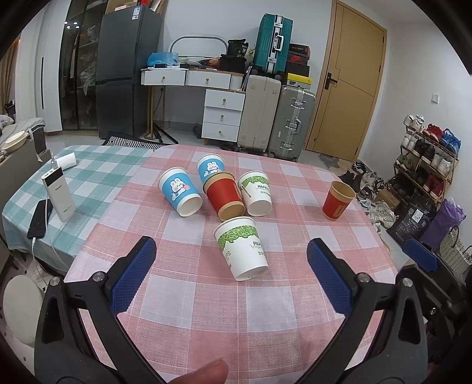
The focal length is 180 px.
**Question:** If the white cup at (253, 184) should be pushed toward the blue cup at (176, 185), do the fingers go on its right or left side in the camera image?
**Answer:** Right.

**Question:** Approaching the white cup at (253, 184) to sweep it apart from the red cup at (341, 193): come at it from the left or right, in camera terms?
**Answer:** Right.

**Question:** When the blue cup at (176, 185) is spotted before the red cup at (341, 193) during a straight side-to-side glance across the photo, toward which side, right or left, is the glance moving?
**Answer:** Right.

